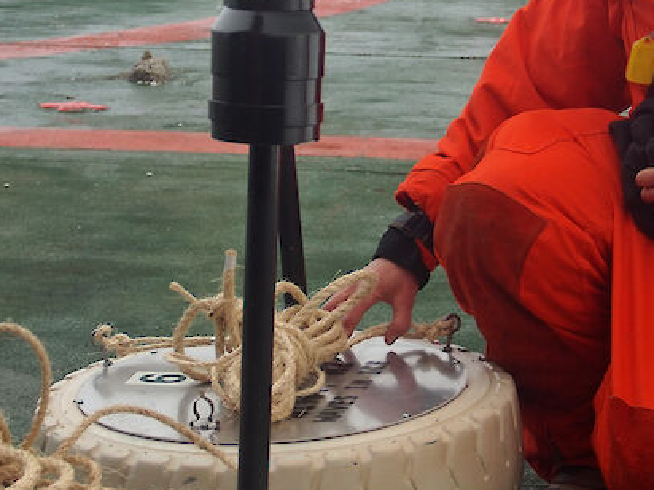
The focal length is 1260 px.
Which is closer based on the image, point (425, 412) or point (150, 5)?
point (425, 412)

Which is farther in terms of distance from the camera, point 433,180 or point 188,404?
point 433,180

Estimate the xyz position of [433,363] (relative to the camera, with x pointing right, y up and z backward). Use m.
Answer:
(0.15, -0.17, -1.80)

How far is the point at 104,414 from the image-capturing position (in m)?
1.44

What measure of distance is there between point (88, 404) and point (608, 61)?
0.99 metres

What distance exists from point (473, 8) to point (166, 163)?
5101mm

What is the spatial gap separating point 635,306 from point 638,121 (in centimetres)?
30

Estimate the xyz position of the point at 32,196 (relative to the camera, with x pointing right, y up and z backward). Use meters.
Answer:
(-0.83, 0.14, -3.61)

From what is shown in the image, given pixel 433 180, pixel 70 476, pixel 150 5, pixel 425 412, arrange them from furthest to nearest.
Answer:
pixel 150 5 > pixel 433 180 > pixel 425 412 > pixel 70 476

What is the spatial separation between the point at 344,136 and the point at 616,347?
298 cm

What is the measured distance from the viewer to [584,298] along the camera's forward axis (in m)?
1.76

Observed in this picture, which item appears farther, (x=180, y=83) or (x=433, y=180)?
(x=180, y=83)

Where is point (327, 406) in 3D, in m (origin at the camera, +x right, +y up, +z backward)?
(0.00, -0.21, -1.65)

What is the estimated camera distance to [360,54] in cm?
655

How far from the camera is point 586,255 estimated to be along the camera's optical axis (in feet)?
5.72

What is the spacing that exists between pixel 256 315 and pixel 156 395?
66 cm

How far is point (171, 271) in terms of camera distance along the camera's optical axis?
2.95 metres

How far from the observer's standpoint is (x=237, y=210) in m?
3.48

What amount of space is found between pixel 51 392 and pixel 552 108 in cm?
90

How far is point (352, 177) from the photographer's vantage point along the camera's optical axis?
3901 mm

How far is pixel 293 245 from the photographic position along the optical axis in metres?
1.91

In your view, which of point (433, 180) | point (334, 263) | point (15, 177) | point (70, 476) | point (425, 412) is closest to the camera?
point (70, 476)

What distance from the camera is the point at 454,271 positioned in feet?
6.03
